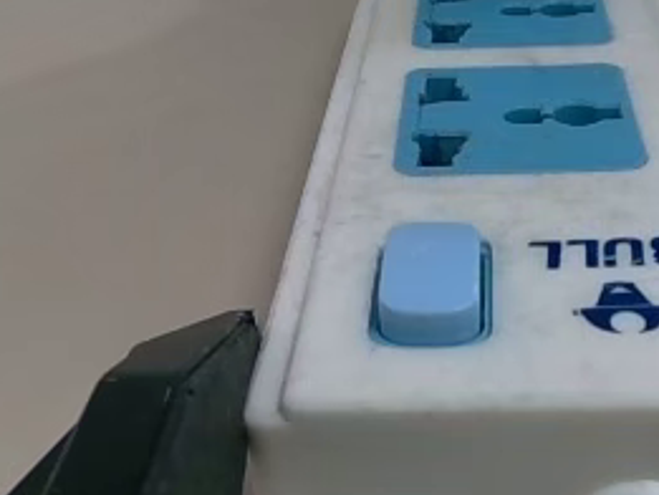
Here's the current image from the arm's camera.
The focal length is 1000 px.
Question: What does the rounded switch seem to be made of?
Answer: Smooth plastic

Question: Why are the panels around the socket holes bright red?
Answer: They're blue, not red

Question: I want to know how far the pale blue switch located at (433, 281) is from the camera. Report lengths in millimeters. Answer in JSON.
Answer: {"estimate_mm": 100}

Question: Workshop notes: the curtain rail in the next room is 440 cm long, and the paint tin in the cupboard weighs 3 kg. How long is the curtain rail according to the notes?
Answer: 440 cm

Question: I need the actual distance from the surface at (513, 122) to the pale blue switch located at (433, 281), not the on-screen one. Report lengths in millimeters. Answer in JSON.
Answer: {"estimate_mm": 46}

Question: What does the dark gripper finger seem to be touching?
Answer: The side of a white power strip

